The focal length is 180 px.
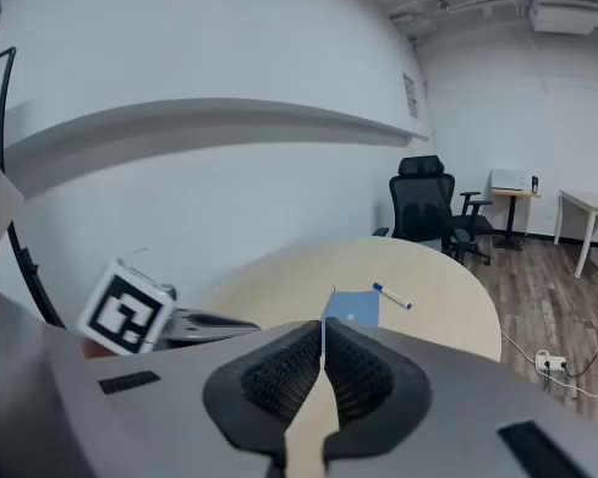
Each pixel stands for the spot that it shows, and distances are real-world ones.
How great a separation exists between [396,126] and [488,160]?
1.745 m

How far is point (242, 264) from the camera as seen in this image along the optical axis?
3.060ft

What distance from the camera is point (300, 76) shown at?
76.8 cm

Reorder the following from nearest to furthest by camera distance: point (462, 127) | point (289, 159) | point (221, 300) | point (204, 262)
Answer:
point (221, 300) < point (204, 262) < point (289, 159) < point (462, 127)

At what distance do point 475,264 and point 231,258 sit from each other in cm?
247.5

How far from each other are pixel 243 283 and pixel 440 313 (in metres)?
0.708

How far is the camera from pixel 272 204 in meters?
0.987

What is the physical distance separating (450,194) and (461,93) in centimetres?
219.6

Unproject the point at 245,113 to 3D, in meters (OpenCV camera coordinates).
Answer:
(-0.282, -0.614, 0.792)

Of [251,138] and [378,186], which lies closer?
[251,138]

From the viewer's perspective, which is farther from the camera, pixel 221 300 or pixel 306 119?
pixel 306 119

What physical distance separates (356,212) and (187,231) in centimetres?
122.3

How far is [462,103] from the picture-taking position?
5.486ft

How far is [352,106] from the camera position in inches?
41.23

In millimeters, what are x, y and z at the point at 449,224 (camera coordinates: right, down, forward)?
(1210, -103, 1205)

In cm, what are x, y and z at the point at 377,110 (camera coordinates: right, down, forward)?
(62.6, -106.6, 123.5)

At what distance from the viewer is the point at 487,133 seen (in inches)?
61.99

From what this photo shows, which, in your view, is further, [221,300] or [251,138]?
[251,138]

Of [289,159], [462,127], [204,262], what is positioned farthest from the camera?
[462,127]

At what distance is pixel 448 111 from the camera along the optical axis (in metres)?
1.896

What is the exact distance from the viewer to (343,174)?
131.1 centimetres

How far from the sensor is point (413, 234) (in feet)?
4.548

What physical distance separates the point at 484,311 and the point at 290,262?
75.9 cm
